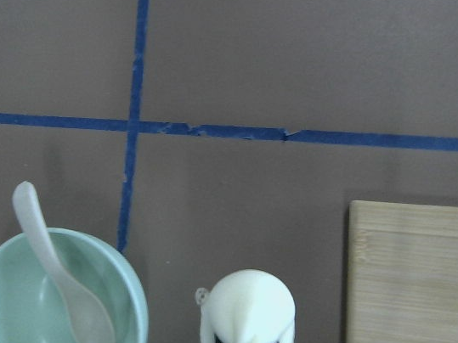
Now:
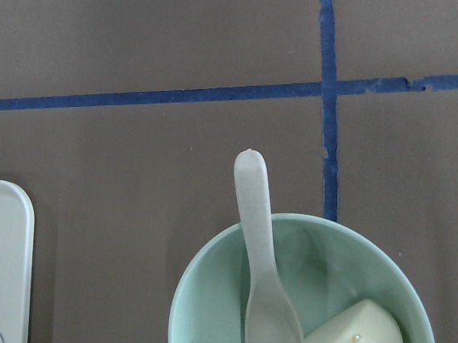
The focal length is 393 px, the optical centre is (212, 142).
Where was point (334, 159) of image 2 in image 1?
[130, 183]
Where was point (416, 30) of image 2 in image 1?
[200, 87]
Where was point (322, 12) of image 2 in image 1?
[135, 63]
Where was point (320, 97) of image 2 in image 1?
[126, 132]
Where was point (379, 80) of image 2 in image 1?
[169, 124]
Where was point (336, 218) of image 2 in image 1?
[125, 231]
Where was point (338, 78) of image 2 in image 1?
[140, 119]
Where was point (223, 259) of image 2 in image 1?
[23, 258]
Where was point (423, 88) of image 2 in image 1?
[198, 134]
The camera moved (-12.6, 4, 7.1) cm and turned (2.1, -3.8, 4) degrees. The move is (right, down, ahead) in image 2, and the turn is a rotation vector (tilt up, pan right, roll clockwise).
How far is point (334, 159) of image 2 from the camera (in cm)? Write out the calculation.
In image 1: (130, 183)
Lens distortion: small
Without the rotation = (130, 183) rotated by (-2.1, 3.8, -4) degrees = (160, 202)
Parallax in x = 160 - 334 = -174 px
Pixels from centre = 160 - 212 = -52 px
Depth = (focal length * move right - pixels from centre * move ahead) / parallax = (393 * (-12.6) - (-52) * 7.1) / (-174) = (-4951.8 - (-369.2)) / (-174) = -4582.6 / (-174) = 26.3 cm
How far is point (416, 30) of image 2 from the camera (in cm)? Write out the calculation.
In image 1: (200, 87)
Lens distortion: small
Without the rotation = (200, 87) rotated by (-2.1, 3.8, -4) degrees = (223, 102)
Parallax in x = 223 - 416 = -193 px
Pixels from centre = 223 - 212 = 11 px
Depth = (focal length * move right - pixels from centre * move ahead) / parallax = (393 * (-12.6) - 11 * 7.1) / (-193) = (-4951.8 - 78.1) / (-193) = -5029.9 / (-193) = 26.1 cm
